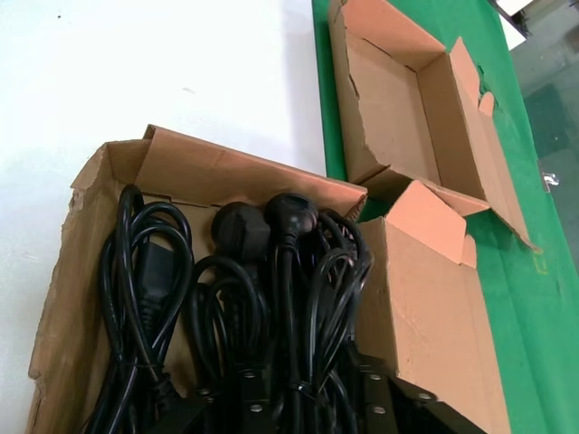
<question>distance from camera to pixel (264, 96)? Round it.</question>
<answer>Roughly 34cm</answer>
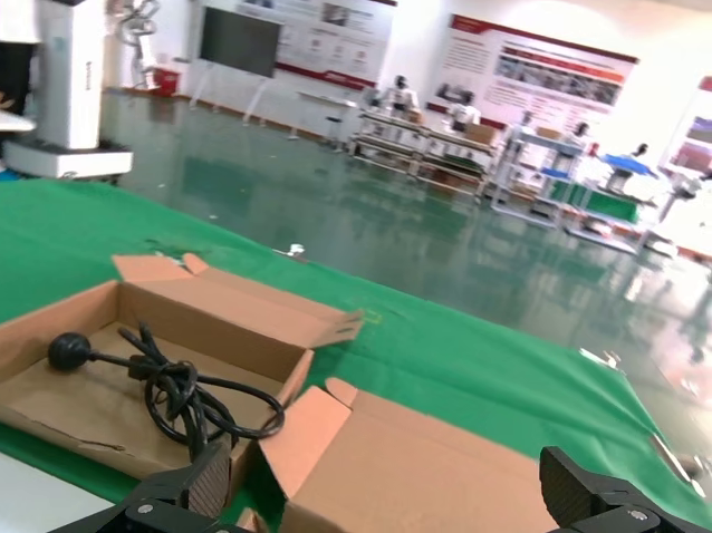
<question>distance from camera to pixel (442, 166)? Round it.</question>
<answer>Roughly 625cm</answer>
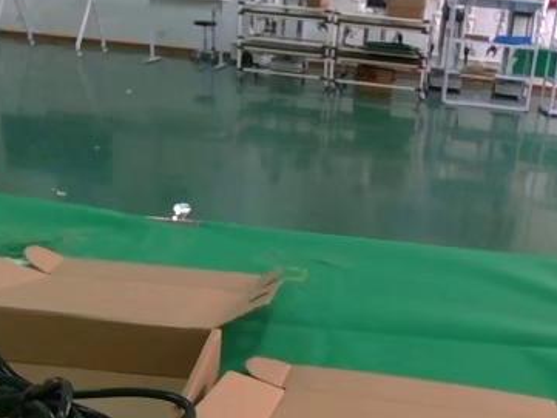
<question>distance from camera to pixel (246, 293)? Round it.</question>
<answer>Roughly 64cm</answer>
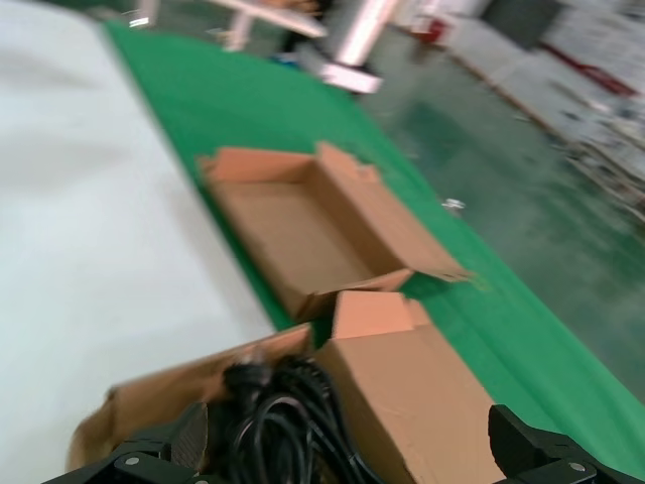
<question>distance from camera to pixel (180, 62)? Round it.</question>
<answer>Roughly 76cm</answer>
